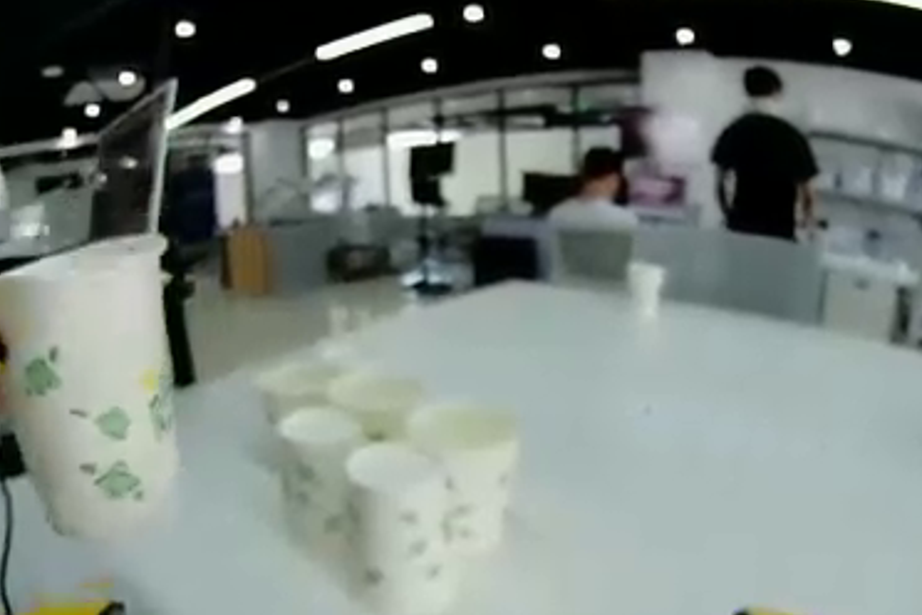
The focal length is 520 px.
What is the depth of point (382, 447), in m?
0.292
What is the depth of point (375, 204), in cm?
541.3
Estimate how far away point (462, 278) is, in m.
4.861
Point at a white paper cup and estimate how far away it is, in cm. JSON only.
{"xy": [405, 571], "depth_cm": 27.0}
